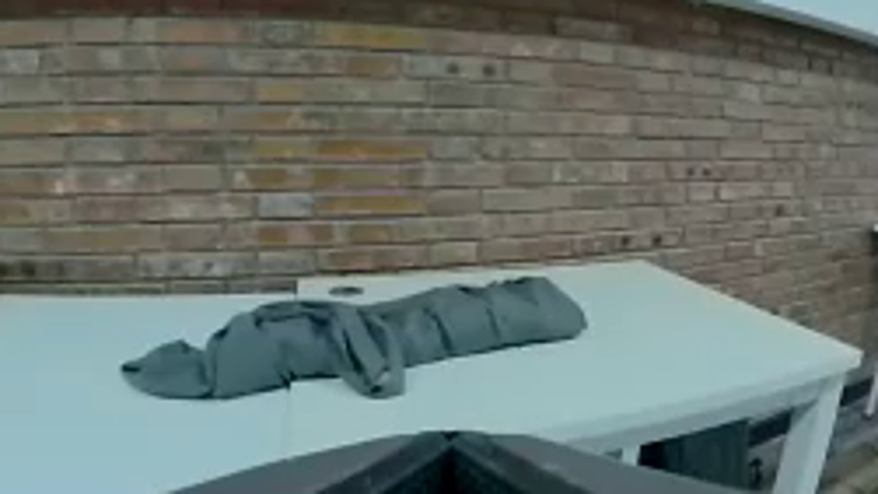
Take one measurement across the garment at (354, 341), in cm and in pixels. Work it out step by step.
Real span ≈ 10.7 cm
Opposite edges: (350, 302), (359, 389)
Apparent span = √((359 − 350)² + (389 − 302)²) = 87 px
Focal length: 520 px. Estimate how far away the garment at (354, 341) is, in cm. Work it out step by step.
Depth = focal length × real span / apparent span = 520 × 10.7 / 87 = 64.0 cm
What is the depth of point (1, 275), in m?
0.888
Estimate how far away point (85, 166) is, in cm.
92.9
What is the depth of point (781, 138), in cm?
146.6
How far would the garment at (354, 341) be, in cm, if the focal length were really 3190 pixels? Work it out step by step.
Depth = focal length × real span / apparent span = 3190 × 10.7 / 87 = 392.3 cm
